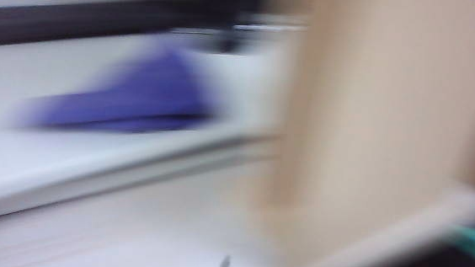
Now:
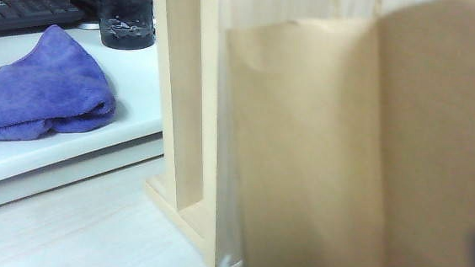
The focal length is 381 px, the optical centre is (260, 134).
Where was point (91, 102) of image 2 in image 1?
[187, 103]
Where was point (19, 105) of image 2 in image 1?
[125, 102]
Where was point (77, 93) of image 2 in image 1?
[175, 93]
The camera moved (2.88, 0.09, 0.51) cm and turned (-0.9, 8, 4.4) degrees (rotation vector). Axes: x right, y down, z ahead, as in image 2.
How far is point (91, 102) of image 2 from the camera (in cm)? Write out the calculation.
Match in image 1: (187, 103)
Lens distortion: small
Corrected for the turn = (187, 103) rotated by (0.9, -8, -4.4) degrees = (127, 104)
Disparity in x = 127 - 91 = 36 px
Pixels from centre = 127 - 260 = -133 px
Depth = (focal length * move right - pixels from centre * move ahead) / disparity = (381 * 2.88 - (-133) * 0.51) / 36 = (1097.28 - (-67.83)) / 36 = 1165.11 / 36 = 32.4 cm
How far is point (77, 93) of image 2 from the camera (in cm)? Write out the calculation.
Match in image 1: (175, 93)
Lens distortion: small
Corrected for the turn = (175, 93) rotated by (0.9, -8, -4.4) degrees = (113, 94)
Disparity in x = 113 - 77 = 36 px
Pixels from centre = 113 - 260 = -147 px
Depth = (focal length * move right - pixels from centre * move ahead) / disparity = (381 * 2.88 - (-147) * 0.51) / 36 = (1097.28 - (-74.97)) / 36 = 1172.25 / 36 = 32.6 cm
